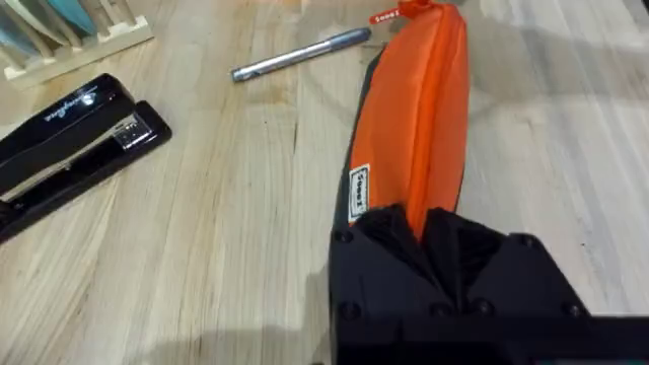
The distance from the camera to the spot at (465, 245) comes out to 13cm.
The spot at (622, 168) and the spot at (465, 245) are 28cm apart.
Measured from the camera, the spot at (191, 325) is 25cm away.
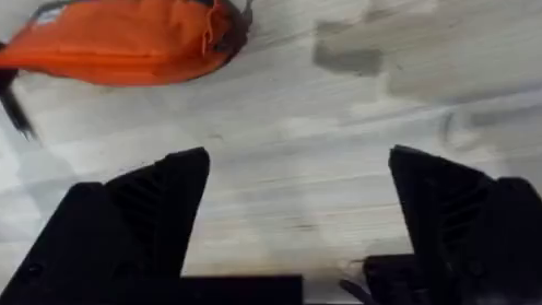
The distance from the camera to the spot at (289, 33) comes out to 35cm.
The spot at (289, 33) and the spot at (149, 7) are 12cm apart.
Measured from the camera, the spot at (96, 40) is 32cm away.
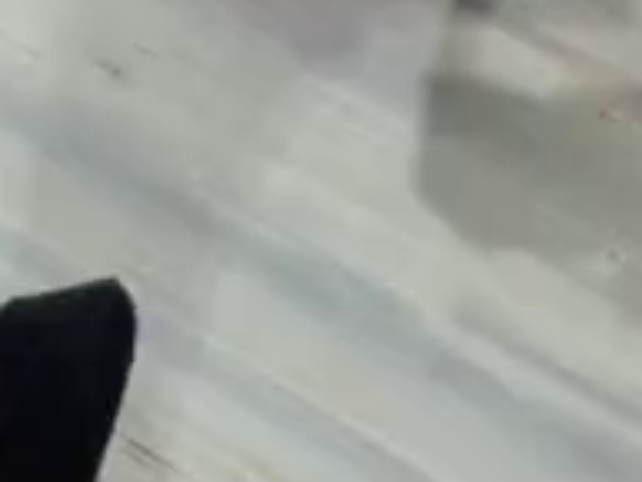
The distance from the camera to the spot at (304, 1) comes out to 37cm.
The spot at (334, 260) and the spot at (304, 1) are 8cm apart.
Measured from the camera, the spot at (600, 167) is 36cm away.
